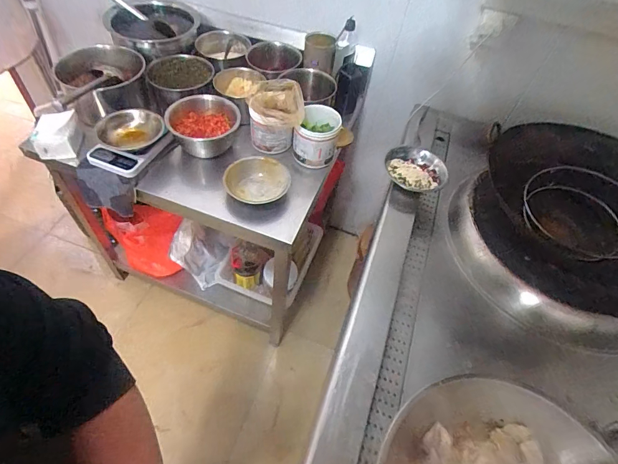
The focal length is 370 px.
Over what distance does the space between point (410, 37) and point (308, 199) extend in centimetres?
64.0

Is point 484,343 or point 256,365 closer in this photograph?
point 484,343

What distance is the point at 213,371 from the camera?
142.3 centimetres

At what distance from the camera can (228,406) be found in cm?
136.8

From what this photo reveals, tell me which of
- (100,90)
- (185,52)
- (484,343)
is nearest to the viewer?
(484,343)

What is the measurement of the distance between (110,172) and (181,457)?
0.94 m

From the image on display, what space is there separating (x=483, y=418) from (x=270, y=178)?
69.3cm

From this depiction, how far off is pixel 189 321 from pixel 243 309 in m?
0.25

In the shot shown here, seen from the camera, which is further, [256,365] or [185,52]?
[256,365]

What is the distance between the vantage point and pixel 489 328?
83.8 centimetres

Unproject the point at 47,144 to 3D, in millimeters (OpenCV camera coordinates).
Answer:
(-678, -227, 922)

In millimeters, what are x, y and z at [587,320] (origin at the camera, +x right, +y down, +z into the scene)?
(597, 188, 829)

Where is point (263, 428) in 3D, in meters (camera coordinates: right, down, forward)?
(-0.165, 0.708, 1.348)

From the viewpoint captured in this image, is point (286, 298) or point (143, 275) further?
point (143, 275)

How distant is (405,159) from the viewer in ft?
3.31

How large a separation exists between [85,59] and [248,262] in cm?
81.4

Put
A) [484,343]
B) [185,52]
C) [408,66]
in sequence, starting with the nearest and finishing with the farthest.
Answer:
[484,343] → [185,52] → [408,66]

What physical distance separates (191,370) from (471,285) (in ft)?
3.46

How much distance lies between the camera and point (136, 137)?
3.170 feet

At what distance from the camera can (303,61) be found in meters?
1.15

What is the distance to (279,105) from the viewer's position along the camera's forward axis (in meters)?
1.01

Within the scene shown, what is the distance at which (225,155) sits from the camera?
1024 mm

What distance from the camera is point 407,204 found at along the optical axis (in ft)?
3.21
